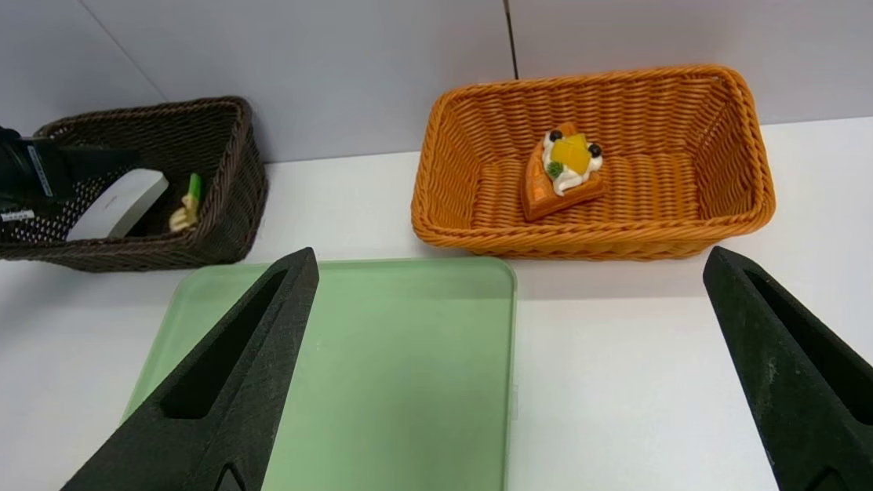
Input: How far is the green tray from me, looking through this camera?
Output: about 46.2 cm
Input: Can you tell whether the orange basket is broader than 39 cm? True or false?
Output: false
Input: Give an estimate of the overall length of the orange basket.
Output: about 29.6 cm
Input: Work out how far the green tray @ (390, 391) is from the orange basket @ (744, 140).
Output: about 37.6 cm
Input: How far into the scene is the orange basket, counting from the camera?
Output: about 42.7 cm
